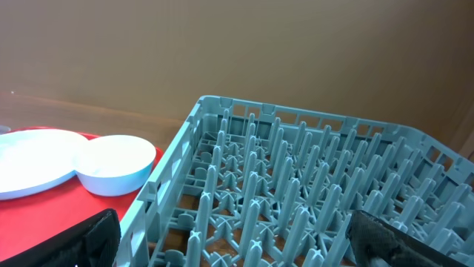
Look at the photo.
To move the blue bowl seen at <115, 165> closer to the middle of the picture, which way would it have to go, right or left? right
Sliding the camera sideways to get the blue bowl seen at <115, 165> out of the shot quickest, which way should it move, right or left? right
